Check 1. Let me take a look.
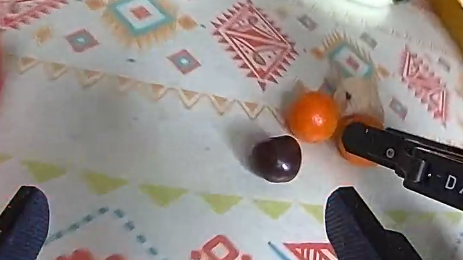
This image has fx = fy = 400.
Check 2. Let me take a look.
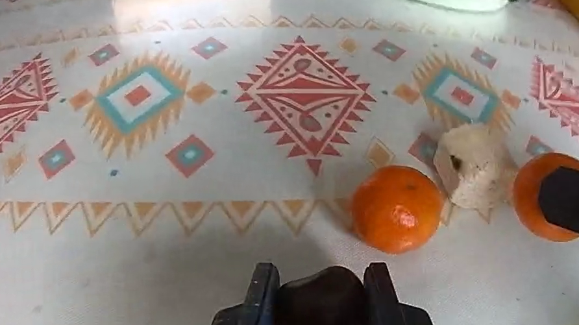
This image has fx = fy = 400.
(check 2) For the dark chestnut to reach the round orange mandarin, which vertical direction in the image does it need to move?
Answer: Up
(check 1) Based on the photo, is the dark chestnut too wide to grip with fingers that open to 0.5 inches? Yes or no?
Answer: Yes
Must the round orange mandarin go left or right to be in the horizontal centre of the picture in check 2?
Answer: Left
